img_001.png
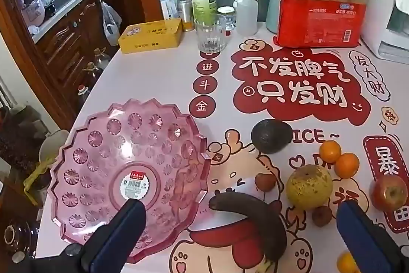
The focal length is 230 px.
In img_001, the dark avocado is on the right.
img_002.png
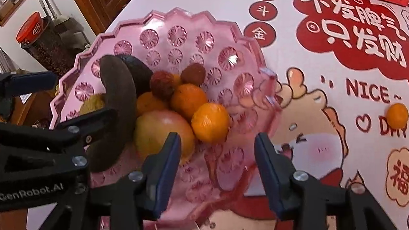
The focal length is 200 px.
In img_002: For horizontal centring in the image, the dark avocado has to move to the right.
